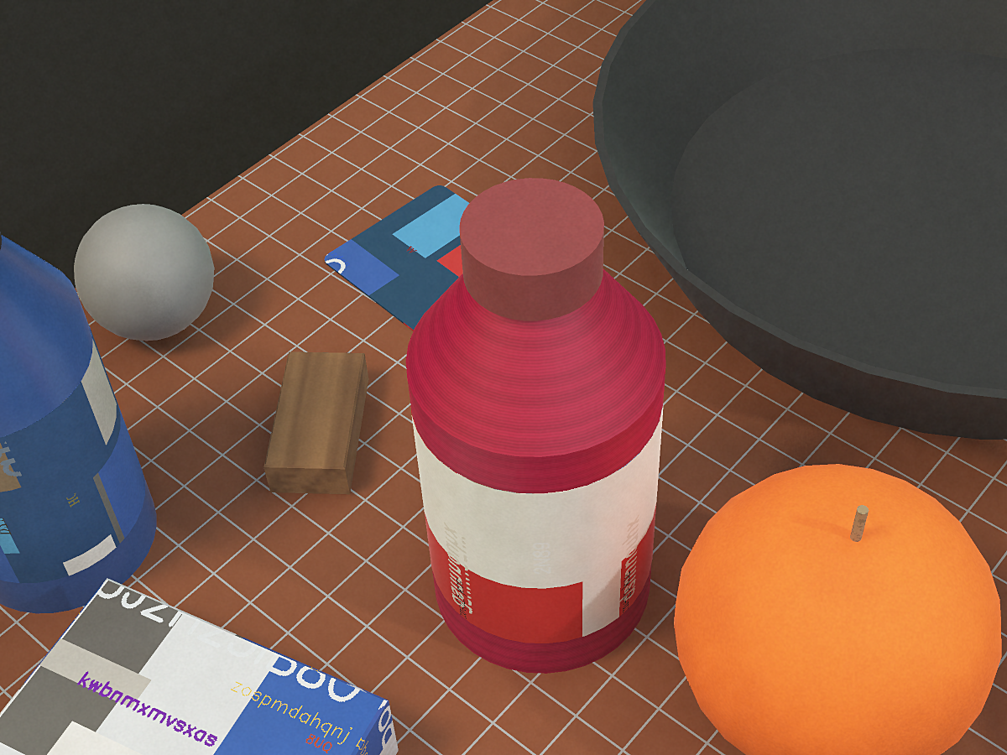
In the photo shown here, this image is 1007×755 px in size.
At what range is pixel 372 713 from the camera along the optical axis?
1.103 ft

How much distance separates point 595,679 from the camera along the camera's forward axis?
370 millimetres

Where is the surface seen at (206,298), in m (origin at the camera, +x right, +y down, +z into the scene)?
(-0.093, -0.025, 0.447)

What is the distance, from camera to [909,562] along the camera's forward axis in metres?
0.310

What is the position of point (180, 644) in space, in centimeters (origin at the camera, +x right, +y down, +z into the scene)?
(-8.0, 6.6, 35.1)

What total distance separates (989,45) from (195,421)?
0.325 meters

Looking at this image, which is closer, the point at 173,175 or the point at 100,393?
the point at 100,393

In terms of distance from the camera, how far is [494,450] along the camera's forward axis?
306 millimetres

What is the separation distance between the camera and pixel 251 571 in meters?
0.397

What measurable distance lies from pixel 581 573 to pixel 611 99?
0.187 metres

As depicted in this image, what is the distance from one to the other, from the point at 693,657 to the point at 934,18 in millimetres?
313

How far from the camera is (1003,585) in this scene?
38.5cm

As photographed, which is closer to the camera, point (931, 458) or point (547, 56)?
point (931, 458)

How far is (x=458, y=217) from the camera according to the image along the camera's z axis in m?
0.491

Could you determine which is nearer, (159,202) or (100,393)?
(100,393)

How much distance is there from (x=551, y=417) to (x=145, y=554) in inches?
6.07

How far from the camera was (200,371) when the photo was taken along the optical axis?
448 millimetres

